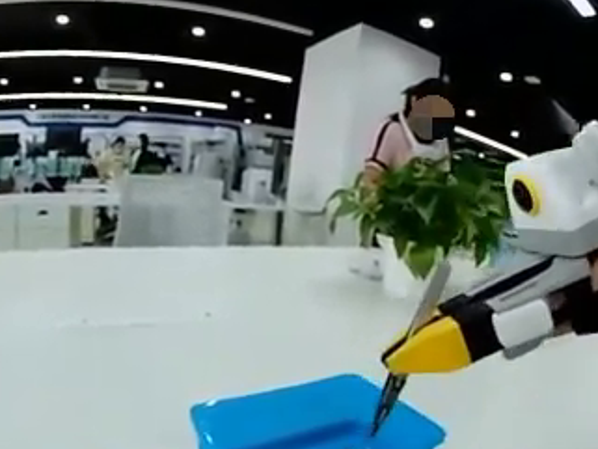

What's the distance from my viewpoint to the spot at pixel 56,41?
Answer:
12.0 feet
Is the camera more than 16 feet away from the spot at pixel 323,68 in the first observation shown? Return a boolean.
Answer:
false
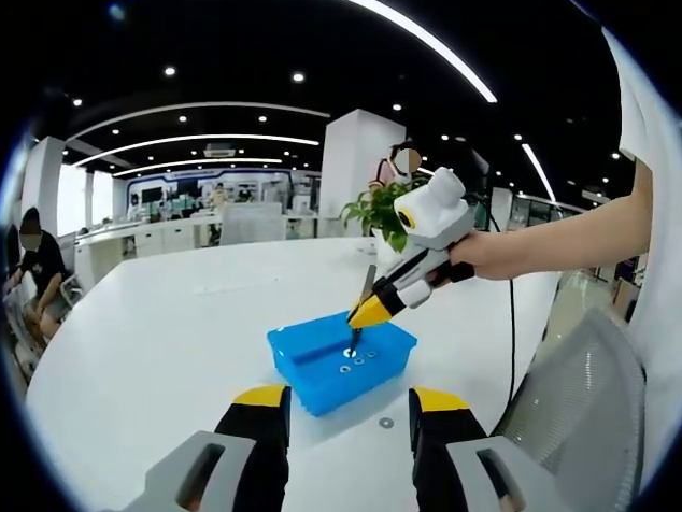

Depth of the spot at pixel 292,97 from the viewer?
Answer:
9.2 feet
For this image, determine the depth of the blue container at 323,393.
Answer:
0.6 feet
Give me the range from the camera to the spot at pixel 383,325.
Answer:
1.1 feet
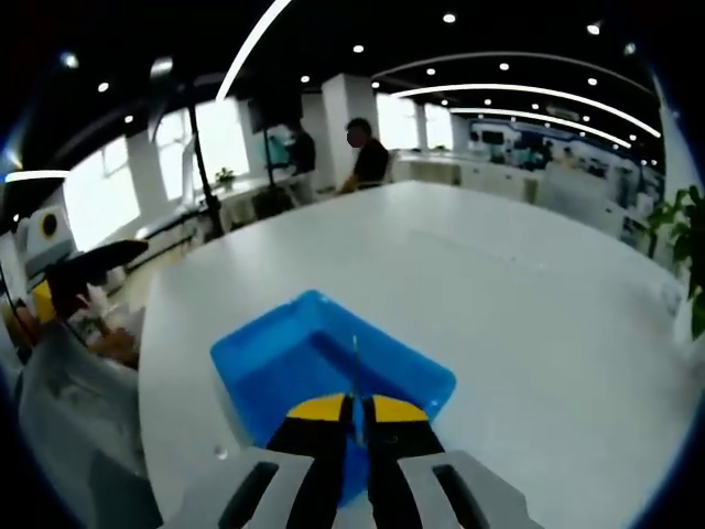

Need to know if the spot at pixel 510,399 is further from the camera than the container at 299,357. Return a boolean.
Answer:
false
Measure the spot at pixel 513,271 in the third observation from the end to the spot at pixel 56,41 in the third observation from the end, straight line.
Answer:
16.8 feet
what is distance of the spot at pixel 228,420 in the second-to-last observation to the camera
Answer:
0.2 feet
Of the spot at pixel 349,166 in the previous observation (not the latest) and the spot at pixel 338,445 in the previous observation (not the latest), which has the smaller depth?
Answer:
the spot at pixel 338,445 in the previous observation (not the latest)
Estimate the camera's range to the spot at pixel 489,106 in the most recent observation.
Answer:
12.2 feet
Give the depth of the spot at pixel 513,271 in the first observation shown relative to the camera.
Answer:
0.8 feet
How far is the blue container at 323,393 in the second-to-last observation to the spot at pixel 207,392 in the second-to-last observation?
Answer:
0.5 feet
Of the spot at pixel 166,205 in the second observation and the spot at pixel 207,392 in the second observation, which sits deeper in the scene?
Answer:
the spot at pixel 166,205 in the second observation
